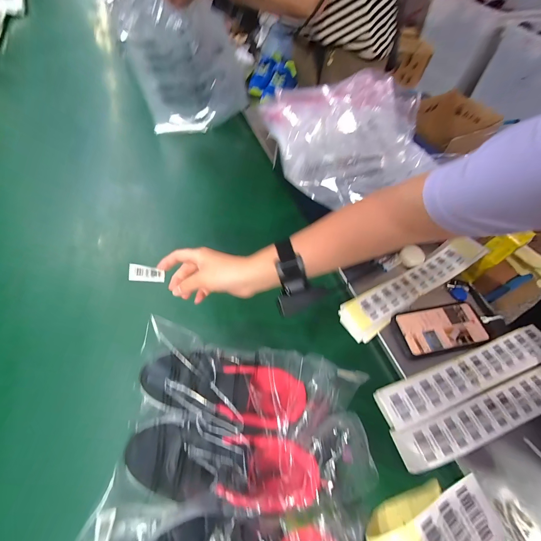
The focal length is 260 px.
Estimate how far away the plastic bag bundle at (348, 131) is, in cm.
56.8
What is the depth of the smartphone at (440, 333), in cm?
47.6
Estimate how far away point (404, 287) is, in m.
0.496
